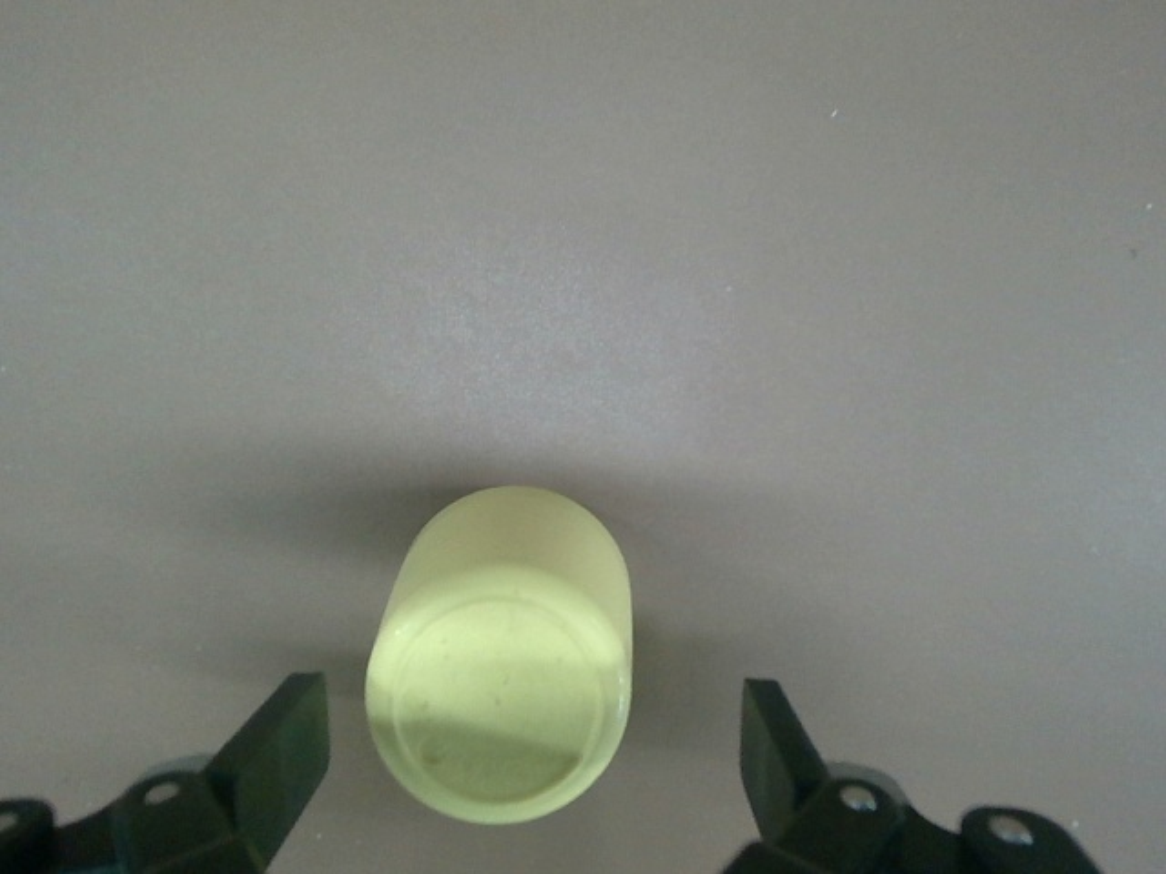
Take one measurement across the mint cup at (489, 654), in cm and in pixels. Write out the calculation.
True size ~ 5.4 cm
Opposite edges: (372, 654), (631, 654)
Apparent size = 631 - 372 = 259 px
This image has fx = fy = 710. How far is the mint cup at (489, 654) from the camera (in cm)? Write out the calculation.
Distance from the camera = focal length * true size / apparent size = 710 * 5.4 / 259 = 14.8 cm
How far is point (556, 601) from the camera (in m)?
0.145
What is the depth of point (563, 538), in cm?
17.6
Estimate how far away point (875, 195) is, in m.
0.235
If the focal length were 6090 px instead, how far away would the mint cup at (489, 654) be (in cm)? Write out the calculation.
Distance from the camera = focal length * true size / apparent size = 6090 * 5.4 / 259 = 127.0 cm
